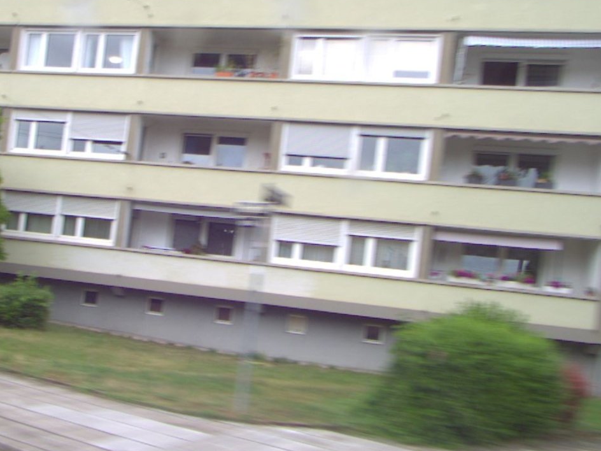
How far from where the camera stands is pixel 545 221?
61.7 ft

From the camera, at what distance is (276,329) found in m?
19.8

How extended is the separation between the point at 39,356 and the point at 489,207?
13.2 m

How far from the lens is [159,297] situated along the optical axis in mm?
20268

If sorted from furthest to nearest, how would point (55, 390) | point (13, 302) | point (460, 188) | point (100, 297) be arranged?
1. point (100, 297)
2. point (460, 188)
3. point (13, 302)
4. point (55, 390)

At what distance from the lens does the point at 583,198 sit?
741 inches

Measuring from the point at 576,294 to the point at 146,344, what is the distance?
12.7m

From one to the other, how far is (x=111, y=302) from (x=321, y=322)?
23.0 ft

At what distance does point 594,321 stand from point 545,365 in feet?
33.5

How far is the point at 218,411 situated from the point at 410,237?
1225 centimetres

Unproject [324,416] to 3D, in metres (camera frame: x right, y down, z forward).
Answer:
(0.32, 2.51, 8.51)

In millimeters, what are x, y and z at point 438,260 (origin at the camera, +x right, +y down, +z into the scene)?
(4175, 1080, 20315)

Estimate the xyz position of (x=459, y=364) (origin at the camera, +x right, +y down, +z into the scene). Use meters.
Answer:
(2.05, 1.77, 8.50)

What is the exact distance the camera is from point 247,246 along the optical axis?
20.8 metres

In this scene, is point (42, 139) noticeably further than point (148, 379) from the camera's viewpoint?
Yes

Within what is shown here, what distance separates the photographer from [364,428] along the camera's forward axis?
833 cm

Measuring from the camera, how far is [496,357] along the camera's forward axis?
28.8ft

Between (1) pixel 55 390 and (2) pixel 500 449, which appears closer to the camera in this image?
(1) pixel 55 390

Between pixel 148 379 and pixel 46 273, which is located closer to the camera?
pixel 148 379

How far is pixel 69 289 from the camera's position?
67.5 ft

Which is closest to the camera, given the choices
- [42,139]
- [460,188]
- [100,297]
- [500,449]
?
[500,449]

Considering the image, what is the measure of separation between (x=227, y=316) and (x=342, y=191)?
5.22 m

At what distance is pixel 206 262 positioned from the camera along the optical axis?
19.5m
